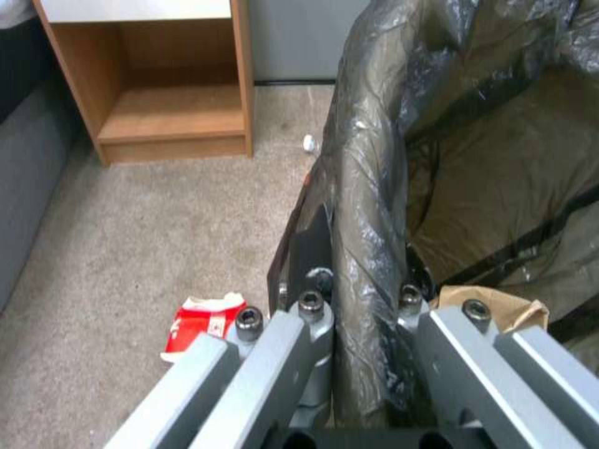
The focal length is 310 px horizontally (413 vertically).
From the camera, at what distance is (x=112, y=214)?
0.682m

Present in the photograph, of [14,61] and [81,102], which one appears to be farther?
[81,102]

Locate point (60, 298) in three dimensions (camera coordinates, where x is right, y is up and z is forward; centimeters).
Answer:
(-44.0, -9.4, 55.8)

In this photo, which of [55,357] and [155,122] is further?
[155,122]

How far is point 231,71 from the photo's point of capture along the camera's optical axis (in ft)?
3.040

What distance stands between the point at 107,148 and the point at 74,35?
0.627 ft

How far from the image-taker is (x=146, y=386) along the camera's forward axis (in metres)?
0.478

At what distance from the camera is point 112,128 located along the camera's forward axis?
0.753 meters

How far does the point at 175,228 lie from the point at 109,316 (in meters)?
0.181

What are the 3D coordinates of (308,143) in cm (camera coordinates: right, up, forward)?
(2.0, 16.6, 78.6)

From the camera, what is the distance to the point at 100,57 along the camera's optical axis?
75.9 cm

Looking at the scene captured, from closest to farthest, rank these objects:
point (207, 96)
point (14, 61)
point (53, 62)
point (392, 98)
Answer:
point (392, 98), point (14, 61), point (53, 62), point (207, 96)

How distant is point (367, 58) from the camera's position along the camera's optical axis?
5.14 inches

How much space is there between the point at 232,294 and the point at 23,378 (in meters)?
0.334

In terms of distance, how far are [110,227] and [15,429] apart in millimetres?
312

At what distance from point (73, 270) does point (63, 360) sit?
155 mm

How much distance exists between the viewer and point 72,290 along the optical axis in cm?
56.9

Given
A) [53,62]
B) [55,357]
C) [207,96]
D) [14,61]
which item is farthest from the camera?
[207,96]

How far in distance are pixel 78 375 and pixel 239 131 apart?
49.5 centimetres

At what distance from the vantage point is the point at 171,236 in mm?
649

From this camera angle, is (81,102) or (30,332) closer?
(30,332)

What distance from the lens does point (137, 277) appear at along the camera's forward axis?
1.933ft

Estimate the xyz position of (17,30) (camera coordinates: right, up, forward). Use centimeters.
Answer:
(-52.8, 27.9, 57.0)
